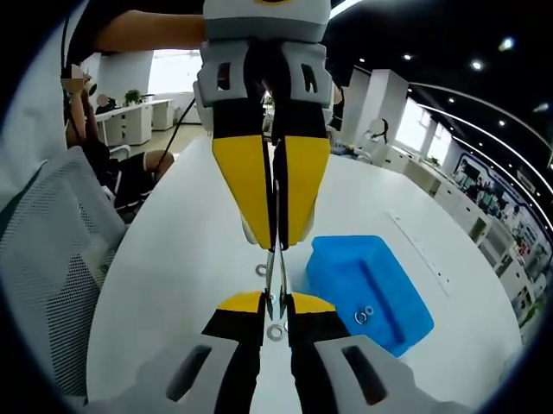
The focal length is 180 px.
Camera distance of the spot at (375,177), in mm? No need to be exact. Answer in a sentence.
Along the camera's viewing axis, the spot at (375,177) is 700 mm out.
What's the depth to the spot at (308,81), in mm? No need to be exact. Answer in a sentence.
From the lens, the spot at (308,81) is about 83 mm away.
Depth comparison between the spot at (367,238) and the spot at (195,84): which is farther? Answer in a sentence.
Of the spot at (367,238) and the spot at (195,84), the one farther from the camera is the spot at (367,238).
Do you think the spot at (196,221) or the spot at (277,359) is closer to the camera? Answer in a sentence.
From the camera's viewpoint, the closer of the spot at (196,221) and the spot at (277,359) is the spot at (277,359).
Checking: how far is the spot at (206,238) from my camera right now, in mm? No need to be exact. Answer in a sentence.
The range from the camera to the spot at (206,238) is 246 mm.
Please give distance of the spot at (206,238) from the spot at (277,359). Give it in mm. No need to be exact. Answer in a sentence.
The 3D distance between the spot at (206,238) and the spot at (277,359) comes to 185 mm.
